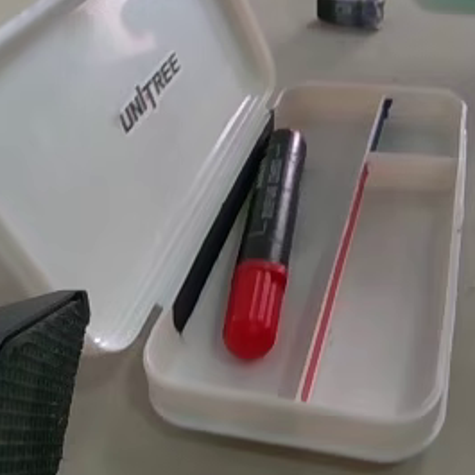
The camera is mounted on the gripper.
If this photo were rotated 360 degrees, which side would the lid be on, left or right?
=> left
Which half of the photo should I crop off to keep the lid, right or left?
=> right
